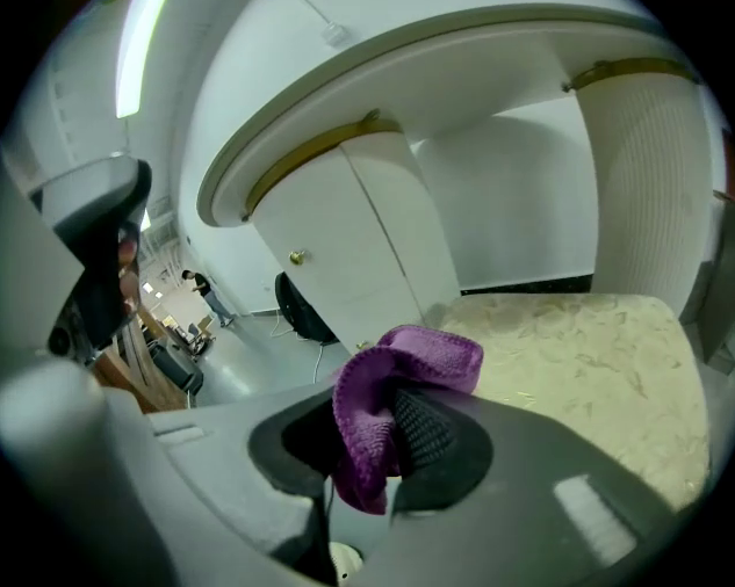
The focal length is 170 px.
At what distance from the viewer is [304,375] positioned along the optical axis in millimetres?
1019

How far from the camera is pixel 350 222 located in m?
0.239

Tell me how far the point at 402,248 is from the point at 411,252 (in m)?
0.022

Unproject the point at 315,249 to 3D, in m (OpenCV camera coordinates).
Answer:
(-0.080, -0.067, 0.258)

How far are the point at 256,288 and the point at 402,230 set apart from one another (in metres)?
2.070

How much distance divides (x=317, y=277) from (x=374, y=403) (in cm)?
23.6

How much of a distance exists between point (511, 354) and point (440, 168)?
626mm

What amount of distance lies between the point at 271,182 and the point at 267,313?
7.273 ft

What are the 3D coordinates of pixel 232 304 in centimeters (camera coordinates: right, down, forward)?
(-240.8, 20.2, 270.5)

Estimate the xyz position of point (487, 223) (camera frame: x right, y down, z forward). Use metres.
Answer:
(0.438, -0.258, 0.543)

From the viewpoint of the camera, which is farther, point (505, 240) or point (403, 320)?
point (505, 240)

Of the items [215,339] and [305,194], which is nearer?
[305,194]

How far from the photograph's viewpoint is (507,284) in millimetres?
629

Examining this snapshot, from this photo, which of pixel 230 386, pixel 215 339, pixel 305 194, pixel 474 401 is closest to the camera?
pixel 474 401

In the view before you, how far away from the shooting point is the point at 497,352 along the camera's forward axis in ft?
0.514

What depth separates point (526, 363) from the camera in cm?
12.8

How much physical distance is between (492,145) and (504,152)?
0.044 meters

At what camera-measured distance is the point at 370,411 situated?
0.277 feet

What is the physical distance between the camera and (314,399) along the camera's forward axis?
0.238 feet

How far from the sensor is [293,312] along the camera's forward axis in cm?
109.0

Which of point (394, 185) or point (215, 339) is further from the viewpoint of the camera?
point (215, 339)

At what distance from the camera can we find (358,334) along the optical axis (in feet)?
1.177

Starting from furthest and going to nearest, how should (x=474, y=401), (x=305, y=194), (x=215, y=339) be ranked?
(x=215, y=339) → (x=305, y=194) → (x=474, y=401)
